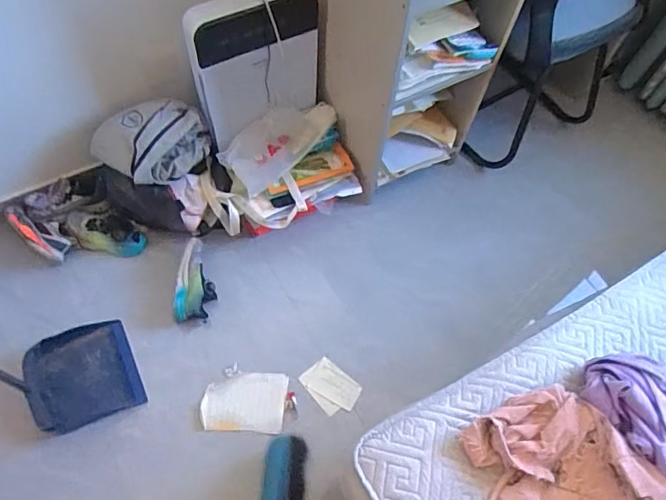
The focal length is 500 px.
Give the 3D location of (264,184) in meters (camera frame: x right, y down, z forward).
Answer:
(-0.190, -0.180, 1.383)

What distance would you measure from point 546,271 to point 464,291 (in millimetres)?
278

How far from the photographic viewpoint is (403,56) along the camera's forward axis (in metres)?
1.105

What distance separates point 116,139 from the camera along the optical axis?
128.1cm

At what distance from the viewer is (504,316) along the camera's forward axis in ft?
4.528

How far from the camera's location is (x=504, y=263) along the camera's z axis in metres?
1.490

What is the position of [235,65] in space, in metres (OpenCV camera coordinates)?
(-0.236, -0.446, 1.201)

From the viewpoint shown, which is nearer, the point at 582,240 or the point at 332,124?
the point at 332,124

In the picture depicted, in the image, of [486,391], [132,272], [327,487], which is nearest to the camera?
[486,391]

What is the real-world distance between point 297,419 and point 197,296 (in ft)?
1.322

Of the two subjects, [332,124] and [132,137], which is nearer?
[132,137]

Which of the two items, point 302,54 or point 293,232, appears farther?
point 293,232

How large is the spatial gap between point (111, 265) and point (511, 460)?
1.121 m

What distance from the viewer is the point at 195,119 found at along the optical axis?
131.4 cm

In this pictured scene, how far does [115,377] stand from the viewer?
48.14 inches

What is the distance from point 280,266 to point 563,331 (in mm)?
779

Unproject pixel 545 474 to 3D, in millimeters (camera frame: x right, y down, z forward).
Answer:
(311, 328, 729)

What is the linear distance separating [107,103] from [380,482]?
1.134 m

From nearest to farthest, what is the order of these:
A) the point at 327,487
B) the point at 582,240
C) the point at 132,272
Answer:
the point at 327,487, the point at 132,272, the point at 582,240

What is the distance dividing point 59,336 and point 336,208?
806 millimetres

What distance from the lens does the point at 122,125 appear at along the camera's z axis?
126.2cm

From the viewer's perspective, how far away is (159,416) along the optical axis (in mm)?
1199

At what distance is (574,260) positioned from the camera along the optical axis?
1524mm
